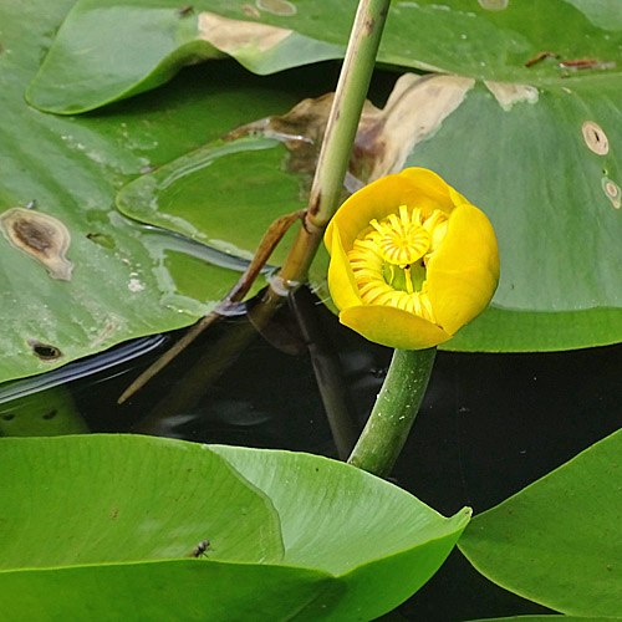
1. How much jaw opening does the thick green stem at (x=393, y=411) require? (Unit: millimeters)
10 millimeters
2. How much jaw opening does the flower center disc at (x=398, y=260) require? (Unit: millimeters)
23 millimeters
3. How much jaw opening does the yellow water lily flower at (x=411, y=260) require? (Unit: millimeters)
41 millimeters
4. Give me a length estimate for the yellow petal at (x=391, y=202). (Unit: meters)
0.030 meters
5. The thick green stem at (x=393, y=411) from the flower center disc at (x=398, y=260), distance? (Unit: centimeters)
5.0 centimeters
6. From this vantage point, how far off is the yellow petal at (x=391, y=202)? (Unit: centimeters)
30.8 centimeters
